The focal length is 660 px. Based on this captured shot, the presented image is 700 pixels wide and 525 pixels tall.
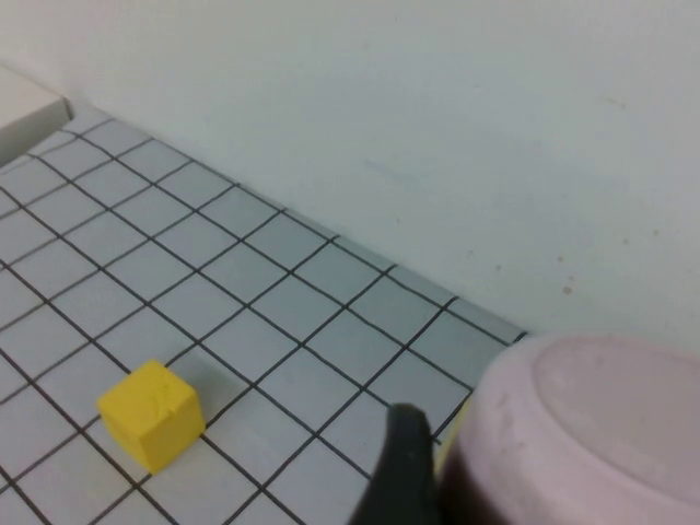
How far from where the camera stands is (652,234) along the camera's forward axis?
0.304 meters

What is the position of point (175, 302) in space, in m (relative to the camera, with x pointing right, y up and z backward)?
(-0.102, -0.020, -0.407)

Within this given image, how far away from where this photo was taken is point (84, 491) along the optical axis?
0.324 metres

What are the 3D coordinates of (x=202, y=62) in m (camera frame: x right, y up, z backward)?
(-0.091, 0.137, -0.437)

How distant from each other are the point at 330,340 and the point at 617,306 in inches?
6.22

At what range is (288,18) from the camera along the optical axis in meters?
0.366

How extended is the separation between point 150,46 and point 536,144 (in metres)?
0.286

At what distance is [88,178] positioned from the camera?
0.495m

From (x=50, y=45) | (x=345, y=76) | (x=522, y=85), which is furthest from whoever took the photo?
(x=50, y=45)

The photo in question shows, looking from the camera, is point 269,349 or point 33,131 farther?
point 33,131

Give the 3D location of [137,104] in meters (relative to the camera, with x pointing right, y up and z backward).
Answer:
(-0.159, 0.130, -0.519)

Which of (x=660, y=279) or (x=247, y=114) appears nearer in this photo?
(x=660, y=279)

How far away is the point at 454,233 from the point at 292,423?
14.3 cm

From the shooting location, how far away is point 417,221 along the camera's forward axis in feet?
1.314

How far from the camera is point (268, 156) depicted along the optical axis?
1.495ft

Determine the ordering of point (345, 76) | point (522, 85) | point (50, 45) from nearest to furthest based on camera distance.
point (522, 85), point (345, 76), point (50, 45)

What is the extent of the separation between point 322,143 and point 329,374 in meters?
0.144

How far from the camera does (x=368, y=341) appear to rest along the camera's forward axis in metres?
0.392

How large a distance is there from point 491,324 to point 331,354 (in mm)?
100

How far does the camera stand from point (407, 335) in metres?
0.396

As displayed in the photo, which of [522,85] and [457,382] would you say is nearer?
[522,85]

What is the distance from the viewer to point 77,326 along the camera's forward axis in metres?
0.391

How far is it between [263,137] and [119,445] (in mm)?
217
